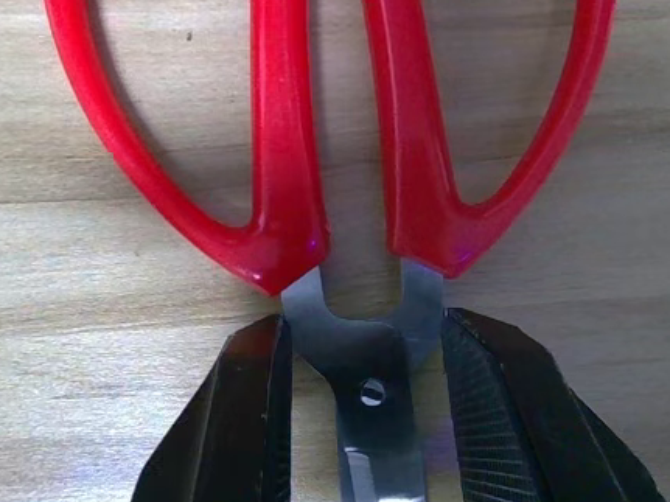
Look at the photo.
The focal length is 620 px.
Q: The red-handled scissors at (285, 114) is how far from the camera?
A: Looks like 9.8cm.
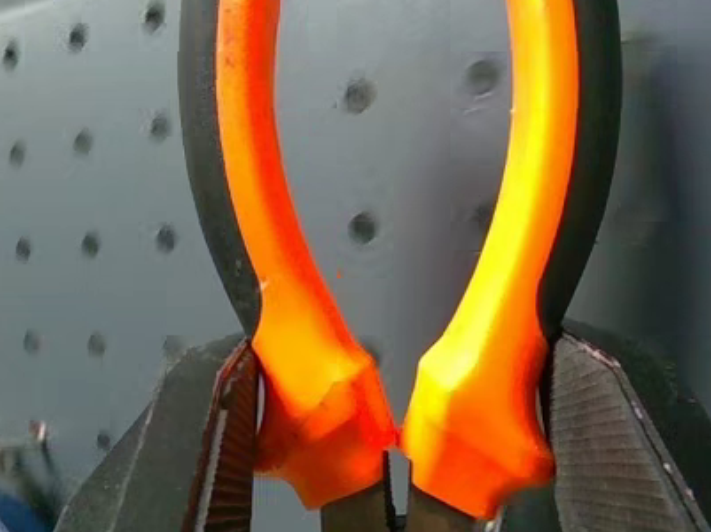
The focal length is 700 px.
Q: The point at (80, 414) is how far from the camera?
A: Looks like 17.8cm.
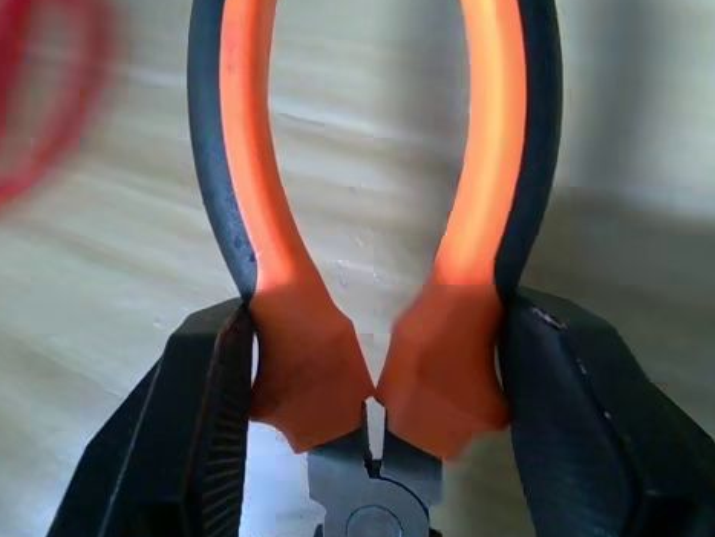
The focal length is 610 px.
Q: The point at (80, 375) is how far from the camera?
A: Looks like 15.8cm.
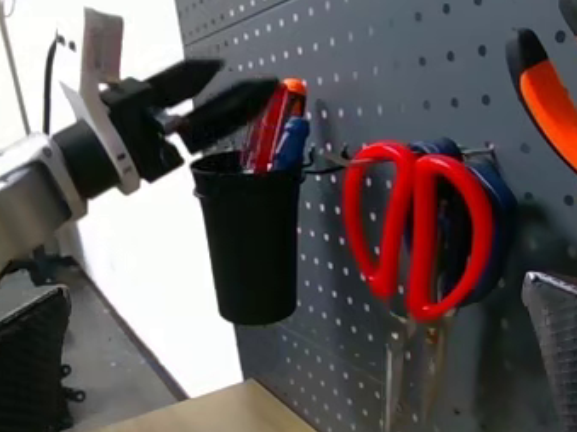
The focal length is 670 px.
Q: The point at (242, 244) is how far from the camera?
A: Looks like 47.2cm.
